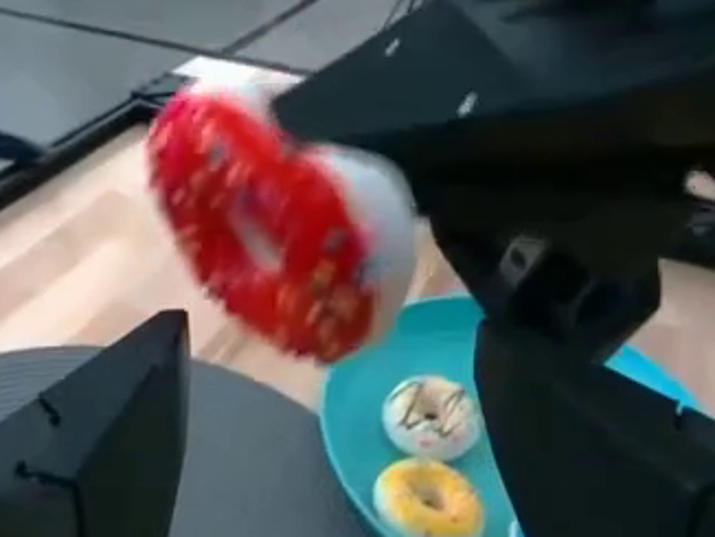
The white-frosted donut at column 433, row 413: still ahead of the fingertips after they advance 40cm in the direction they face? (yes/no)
no
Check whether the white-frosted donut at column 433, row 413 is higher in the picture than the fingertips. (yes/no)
no
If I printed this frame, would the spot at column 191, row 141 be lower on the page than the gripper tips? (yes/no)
no
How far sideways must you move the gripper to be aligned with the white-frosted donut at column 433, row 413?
right by 6.8cm
